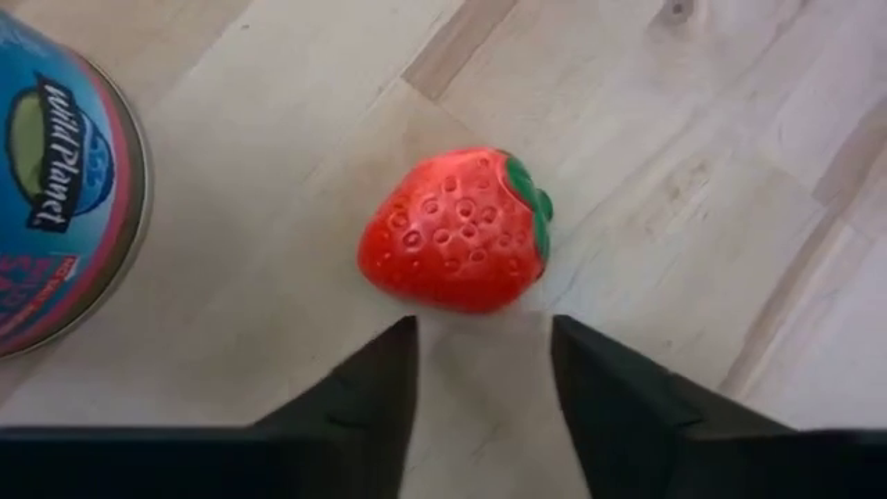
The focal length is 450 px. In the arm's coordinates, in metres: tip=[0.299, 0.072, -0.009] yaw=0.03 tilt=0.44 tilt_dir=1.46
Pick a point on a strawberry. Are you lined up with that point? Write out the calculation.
Strawberry: at (453, 243)
Spot straight below the gripper: (484, 329)
Gap right in the picture ≈ -0.009 m
Gap up in the picture ≈ 0.020 m
Picture right, in the arm's axes = (cos(yaw), sin(yaw)) = (cos(0.03), sin(0.03)) = (1.000, 0.030)
Picture up, in the arm's axes = (-sin(yaw), cos(yaw)) = (-0.030, 1.000)
Move = gap right × picture right + gap up × picture up = -0.009 × (1.000, 0.030) + 0.020 × (-0.030, 1.000) = (-0.010, 0.020) m
Target = tip + move = (0.299, 0.072) + (-0.010, 0.020) = (0.289, 0.092) m
Distance to move = √((-0.010)² + 0.020²) = 0.022 m
Lined up (within 0.02 m)? 0.022 ≥ 0.02, so no
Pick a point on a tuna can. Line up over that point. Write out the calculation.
Tuna can: at (72, 154)
Spot straight below the gripper: (484, 329)
Gap right in the picture ≈ -0.088 m
Gap up in the picture ≈ 0.039 m
Picture right, in the arm's axes = (cos(yaw), sin(yaw)) = (cos(0.03), sin(0.03)) = (1.000, 0.030)
Picture up, in the arm's axes = (-sin(yaw), cos(yaw)) = (-0.030, 1.000)
Move = gap right × picture right + gap up × picture up = -0.088 × (1.000, 0.030) + 0.039 × (-0.030, 1.000) = (-0.089, 0.036) m
Target = tip + move = (0.299, 0.072) + (-0.089, 0.036) = (0.210, 0.108) m
Distance to move = √((-0.089)² + 0.036²) = 0.096 m
Lined up already (within 0.02 m)? 0.096 ≥ 0.02, so no
